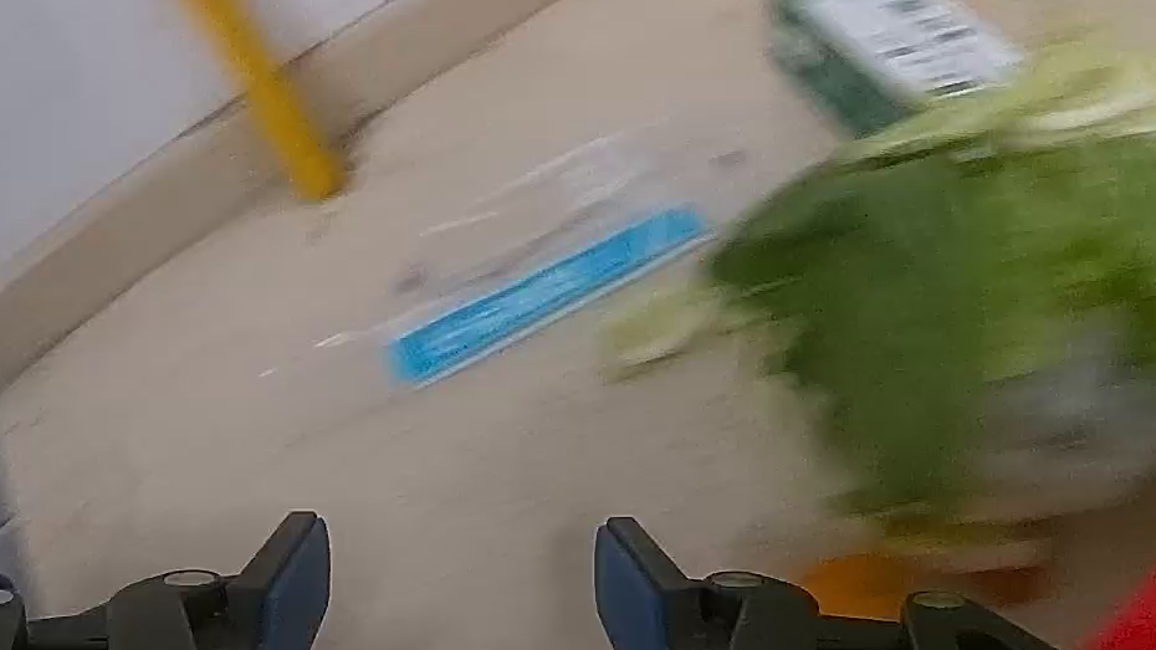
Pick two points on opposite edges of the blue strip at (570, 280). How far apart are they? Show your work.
True size ≈ 11.9 cm
Opposite edges: (391, 370), (701, 215)
Apparent size = sqrt((701 - 391)^2 + (370 - 215)^2) = 347 px
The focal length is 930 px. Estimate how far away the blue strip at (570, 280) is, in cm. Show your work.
Depth = focal length * true size / apparent size = 930 * 11.9 / 347 = 31.9 cm
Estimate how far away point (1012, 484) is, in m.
0.163
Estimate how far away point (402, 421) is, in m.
0.297
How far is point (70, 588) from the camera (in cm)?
29.3
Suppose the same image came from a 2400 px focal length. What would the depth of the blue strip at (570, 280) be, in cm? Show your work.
Depth = focal length * true size / apparent size = 2400 * 11.9 / 347 = 82.3 cm
